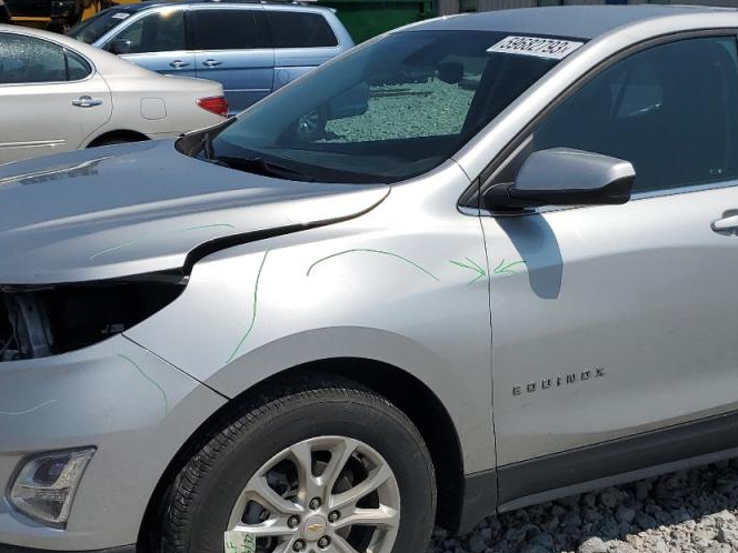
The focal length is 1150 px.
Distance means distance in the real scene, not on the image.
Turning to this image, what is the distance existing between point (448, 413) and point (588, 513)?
3.86 feet

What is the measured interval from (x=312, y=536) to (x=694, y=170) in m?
1.73

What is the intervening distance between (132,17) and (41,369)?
1072 cm

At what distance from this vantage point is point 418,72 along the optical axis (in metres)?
4.19

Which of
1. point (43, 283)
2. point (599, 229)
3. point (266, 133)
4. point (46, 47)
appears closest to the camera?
point (43, 283)

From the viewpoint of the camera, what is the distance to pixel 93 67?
31.2ft

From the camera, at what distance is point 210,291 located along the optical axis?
9.77 feet

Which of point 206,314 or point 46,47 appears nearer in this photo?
point 206,314

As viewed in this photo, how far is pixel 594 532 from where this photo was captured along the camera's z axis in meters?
4.07

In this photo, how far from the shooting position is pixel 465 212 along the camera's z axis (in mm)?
3330

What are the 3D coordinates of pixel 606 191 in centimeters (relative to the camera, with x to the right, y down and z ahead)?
(67, -24, 321)

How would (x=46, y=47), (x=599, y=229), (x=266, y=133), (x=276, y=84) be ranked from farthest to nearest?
(x=276, y=84) > (x=46, y=47) > (x=266, y=133) > (x=599, y=229)

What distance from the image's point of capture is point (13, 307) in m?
3.04

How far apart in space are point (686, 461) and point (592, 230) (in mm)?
941

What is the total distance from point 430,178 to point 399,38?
1310mm

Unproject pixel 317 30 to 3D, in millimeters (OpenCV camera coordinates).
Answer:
(-578, -2815, 13505)

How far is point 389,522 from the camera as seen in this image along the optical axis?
324 centimetres

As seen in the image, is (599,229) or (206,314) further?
(599,229)

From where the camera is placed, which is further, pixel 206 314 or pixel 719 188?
pixel 719 188

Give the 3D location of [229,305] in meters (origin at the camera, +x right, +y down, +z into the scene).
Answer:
(-0.35, 0.08, 2.97)

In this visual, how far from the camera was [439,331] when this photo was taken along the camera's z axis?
10.5 ft

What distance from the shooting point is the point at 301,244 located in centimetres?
312

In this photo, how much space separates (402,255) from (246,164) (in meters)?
0.84
